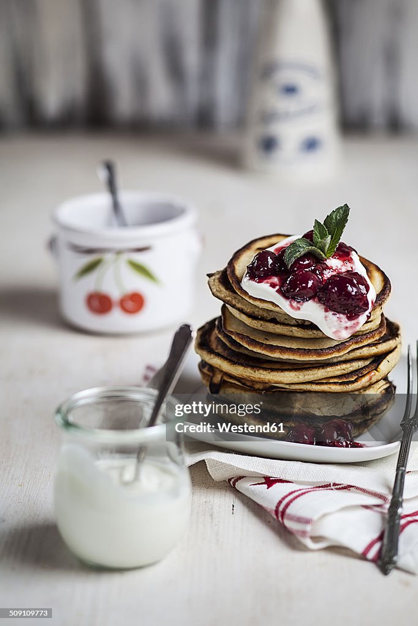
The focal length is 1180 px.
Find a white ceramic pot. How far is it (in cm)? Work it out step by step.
Position in the image: (125, 261)
Endpoints: (59, 274), (199, 248)
Size in pixels = sqrt((199 - 59)^2 + (274 - 248)^2) = 142 px
Physical size ≈ 10.6 cm
Depth = focal length * physical size / size in pixels = 1180 * 10.6 / 142 = 88.1 cm
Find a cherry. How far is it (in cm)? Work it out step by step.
Position in the image: (345, 293)
Endpoints: (319, 291), (366, 295)
Size in pixels = sqrt((366 - 319)^2 + (295 - 291)^2) = 47 px
Physical size ≈ 2.6 cm
Depth = focal length * physical size / size in pixels = 1180 * 2.6 / 47 = 65.3 cm
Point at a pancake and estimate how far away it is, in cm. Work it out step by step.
Position in the image: (312, 385)
Endpoints: (214, 377), (391, 370)
Size in pixels = sqrt((391 - 214)^2 + (377 - 370)^2) = 177 px
Physical size ≈ 9.9 cm
Depth = focal length * physical size / size in pixels = 1180 * 9.9 / 177 = 66.0 cm
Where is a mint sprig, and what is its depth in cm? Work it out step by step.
Position in the image: (320, 237)
Endpoints: (286, 265), (349, 212)
Size in pixels = sqrt((349 - 286)^2 + (265 - 212)^2) = 82 px
Physical size ≈ 4.6 cm
Depth = focal length * physical size / size in pixels = 1180 * 4.6 / 82 = 66.2 cm
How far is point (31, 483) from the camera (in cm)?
66.1
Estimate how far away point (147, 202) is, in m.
0.926
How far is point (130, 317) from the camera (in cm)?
86.9
